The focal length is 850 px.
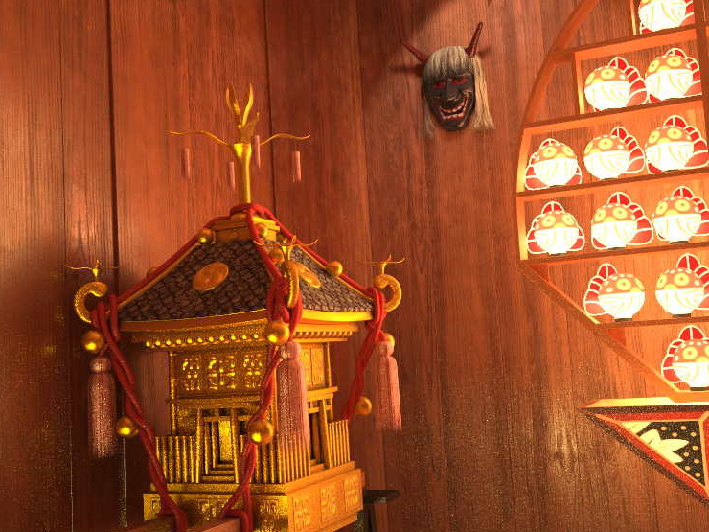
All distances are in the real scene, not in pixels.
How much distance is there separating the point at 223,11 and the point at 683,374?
1.81 meters

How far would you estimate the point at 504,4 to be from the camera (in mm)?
3447

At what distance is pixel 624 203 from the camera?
8.87 feet

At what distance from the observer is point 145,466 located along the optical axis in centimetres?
215

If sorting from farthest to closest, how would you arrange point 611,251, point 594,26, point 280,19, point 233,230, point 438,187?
point 438,187
point 594,26
point 280,19
point 611,251
point 233,230

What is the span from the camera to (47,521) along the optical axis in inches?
73.0

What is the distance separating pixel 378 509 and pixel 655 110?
1879mm

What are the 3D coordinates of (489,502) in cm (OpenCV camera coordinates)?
(53, 93, 333)

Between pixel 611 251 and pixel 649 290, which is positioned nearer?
pixel 611 251

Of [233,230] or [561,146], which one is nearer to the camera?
[233,230]

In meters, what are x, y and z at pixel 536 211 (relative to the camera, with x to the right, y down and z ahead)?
(0.72, -0.22, 3.33)

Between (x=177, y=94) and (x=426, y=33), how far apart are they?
4.87ft

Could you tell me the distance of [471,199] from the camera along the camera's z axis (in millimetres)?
3448

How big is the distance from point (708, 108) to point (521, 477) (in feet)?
5.13

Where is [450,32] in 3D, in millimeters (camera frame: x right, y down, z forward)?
(403, -978, 3536)

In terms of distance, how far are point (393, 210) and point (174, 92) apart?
1.37 meters

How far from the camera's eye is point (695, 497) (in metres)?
2.33

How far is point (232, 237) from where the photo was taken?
6.78 ft

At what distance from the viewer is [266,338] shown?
1728 mm

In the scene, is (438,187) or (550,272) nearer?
(550,272)

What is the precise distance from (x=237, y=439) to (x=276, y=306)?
346 millimetres

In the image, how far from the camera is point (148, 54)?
2342 mm

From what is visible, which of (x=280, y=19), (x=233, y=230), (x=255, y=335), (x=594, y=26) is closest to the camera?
(x=255, y=335)
